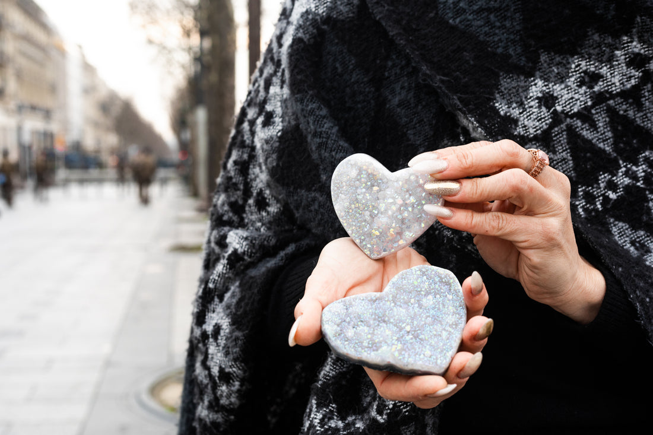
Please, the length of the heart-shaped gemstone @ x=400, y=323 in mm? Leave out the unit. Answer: 92
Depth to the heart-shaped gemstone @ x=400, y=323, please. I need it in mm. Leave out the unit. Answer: 573
